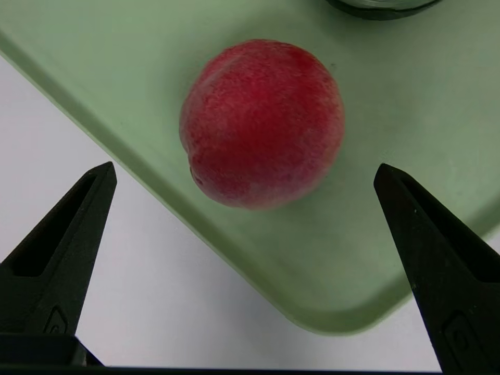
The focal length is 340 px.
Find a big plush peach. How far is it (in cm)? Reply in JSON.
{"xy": [261, 116], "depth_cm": 11.8}
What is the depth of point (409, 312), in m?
0.186
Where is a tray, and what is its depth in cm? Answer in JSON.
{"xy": [437, 71], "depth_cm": 16.1}
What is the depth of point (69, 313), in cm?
8.3
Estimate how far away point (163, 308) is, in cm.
22.8
